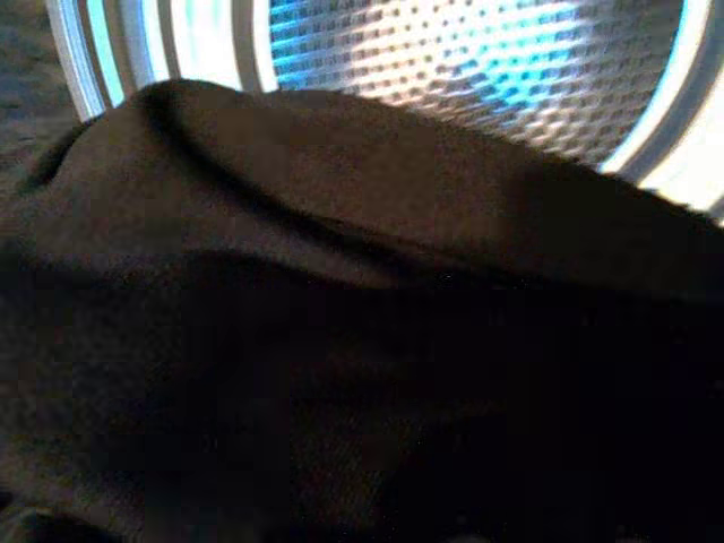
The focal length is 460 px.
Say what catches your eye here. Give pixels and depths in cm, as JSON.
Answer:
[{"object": "perforated steel drum", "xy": [475, 57], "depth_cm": 35.1}]

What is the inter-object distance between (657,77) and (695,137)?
0.05 m

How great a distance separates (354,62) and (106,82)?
0.20 m

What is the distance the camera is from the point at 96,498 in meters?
0.07

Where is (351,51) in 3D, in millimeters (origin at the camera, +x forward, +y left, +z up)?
(369, 9, 173)

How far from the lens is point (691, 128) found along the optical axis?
333mm

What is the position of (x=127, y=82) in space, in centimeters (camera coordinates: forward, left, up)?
(36.8, 19.0, 14.9)

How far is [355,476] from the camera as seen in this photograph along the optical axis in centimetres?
6.8

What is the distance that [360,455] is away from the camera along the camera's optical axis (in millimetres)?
70

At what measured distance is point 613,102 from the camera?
34.2 cm

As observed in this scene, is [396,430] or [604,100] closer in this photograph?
[396,430]

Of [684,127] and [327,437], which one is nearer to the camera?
[327,437]

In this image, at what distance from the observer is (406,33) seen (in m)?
0.36

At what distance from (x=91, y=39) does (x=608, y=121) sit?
402mm

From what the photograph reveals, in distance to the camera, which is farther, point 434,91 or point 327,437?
point 434,91

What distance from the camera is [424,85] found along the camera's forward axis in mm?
370

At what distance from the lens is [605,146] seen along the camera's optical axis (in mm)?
356
